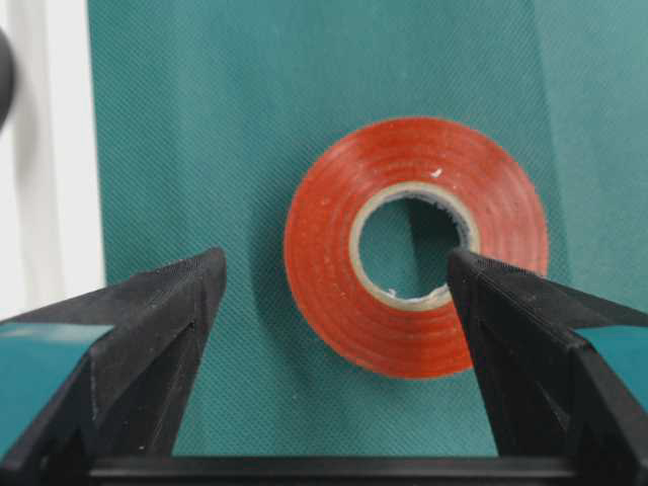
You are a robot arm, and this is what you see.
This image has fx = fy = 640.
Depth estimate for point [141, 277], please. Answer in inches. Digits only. 5
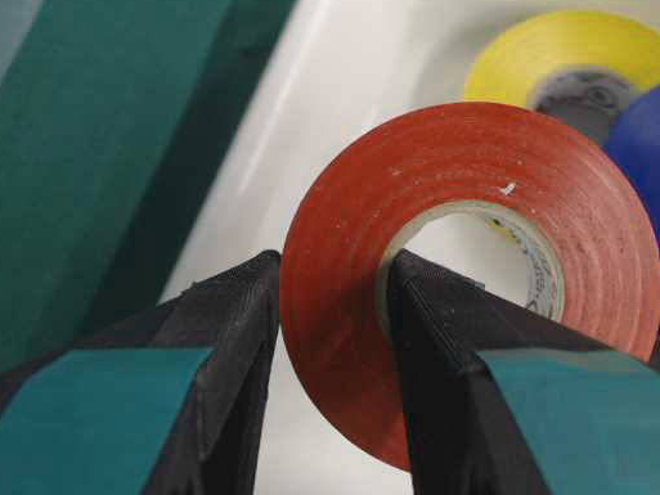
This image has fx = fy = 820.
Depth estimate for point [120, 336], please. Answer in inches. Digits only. 5
